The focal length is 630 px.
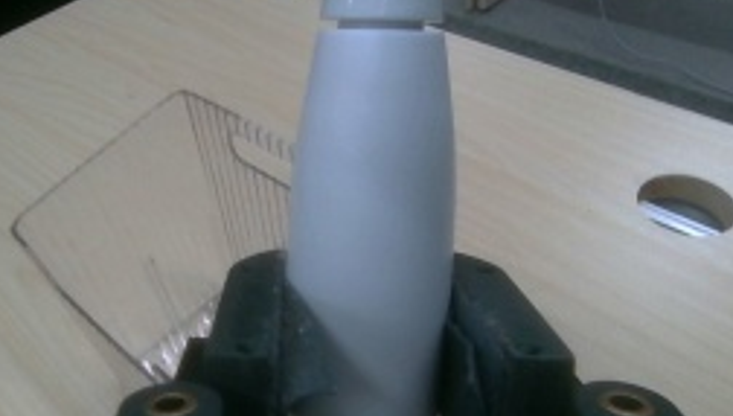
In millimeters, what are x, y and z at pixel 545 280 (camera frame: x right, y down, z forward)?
(90, 37, 329)

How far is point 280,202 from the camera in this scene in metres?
0.255

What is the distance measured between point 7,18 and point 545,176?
56.4cm

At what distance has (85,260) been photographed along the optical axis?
251 mm

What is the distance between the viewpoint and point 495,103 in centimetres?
43.9

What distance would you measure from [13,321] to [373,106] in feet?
1.027

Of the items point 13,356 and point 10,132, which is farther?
point 10,132

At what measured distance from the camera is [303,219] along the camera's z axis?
8.7 centimetres

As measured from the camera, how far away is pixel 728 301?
1.042ft

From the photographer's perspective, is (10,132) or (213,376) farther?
(10,132)

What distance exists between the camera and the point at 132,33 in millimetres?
537

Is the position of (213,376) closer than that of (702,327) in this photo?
Yes

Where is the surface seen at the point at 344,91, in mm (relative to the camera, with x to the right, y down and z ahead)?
(-3, -15, 83)

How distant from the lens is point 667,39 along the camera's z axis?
1564 mm

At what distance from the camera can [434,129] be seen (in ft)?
0.280

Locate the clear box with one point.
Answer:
(167, 222)

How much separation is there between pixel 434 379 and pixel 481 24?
5.440ft

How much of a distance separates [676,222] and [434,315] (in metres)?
0.320
